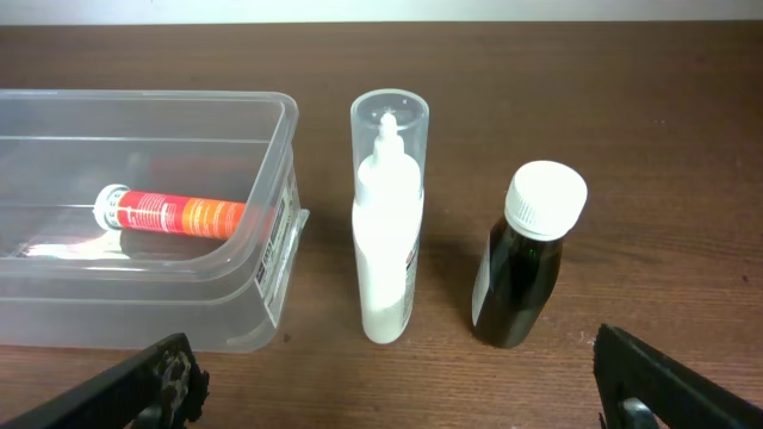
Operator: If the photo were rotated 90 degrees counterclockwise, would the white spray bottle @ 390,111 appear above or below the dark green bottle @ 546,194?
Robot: below
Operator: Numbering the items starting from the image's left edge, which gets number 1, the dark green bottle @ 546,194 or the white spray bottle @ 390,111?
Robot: the white spray bottle
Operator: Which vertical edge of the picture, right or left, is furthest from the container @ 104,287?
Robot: right
